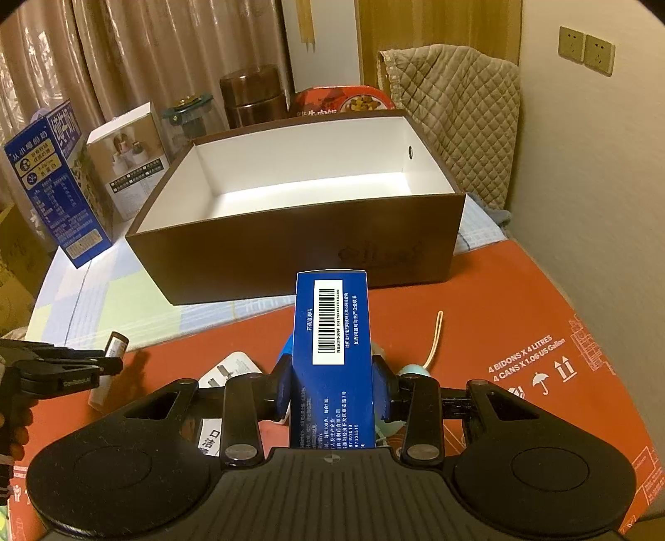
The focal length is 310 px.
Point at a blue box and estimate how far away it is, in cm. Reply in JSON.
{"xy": [331, 384], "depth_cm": 12.0}
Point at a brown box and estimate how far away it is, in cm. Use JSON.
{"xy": [239, 190], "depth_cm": 50.2}
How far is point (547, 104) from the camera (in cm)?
57.8
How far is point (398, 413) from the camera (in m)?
0.092
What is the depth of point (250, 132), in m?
0.422
